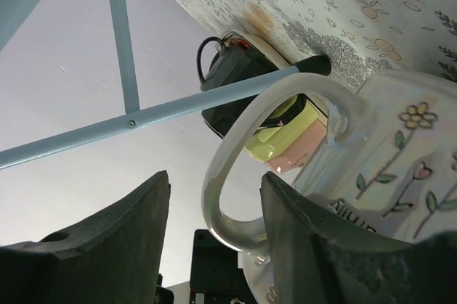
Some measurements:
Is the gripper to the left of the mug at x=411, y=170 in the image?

Yes

